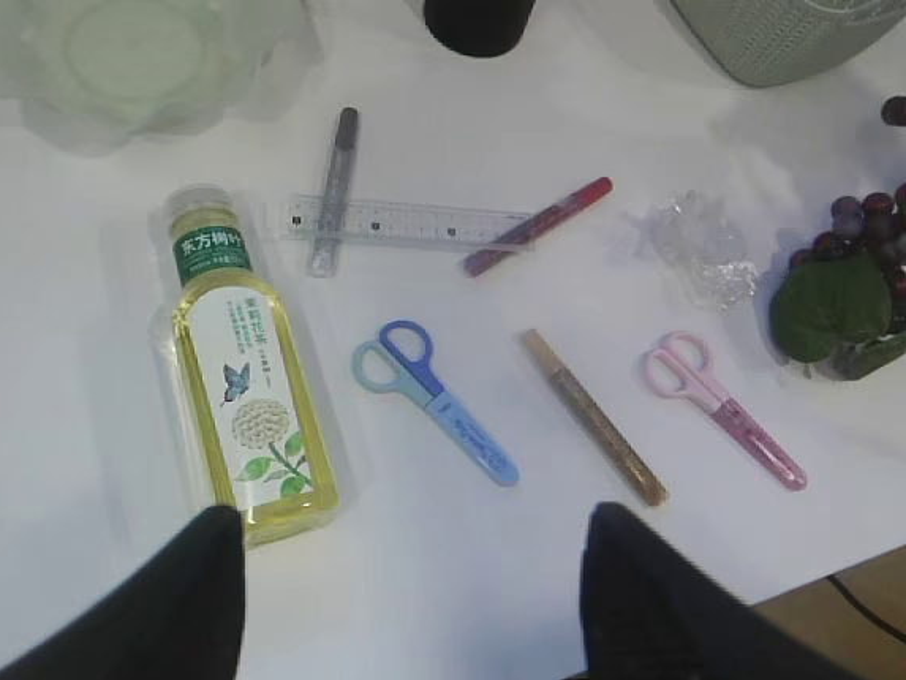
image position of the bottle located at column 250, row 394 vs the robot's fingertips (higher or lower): Higher
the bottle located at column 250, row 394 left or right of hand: Left
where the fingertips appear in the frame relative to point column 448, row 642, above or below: Above
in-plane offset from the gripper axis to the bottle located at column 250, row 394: Left 3.1 inches; down 3.4 inches
